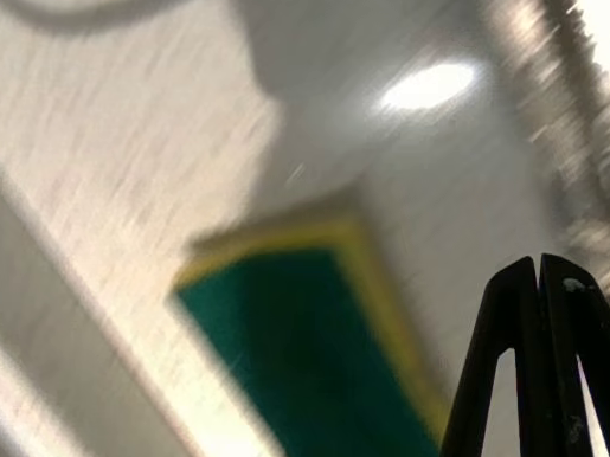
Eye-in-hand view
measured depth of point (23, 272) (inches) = 11
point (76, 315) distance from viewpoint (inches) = 11
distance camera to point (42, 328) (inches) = 11
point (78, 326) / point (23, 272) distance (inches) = 1
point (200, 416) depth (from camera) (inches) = 12
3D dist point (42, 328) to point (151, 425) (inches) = 2
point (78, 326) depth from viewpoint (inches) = 11
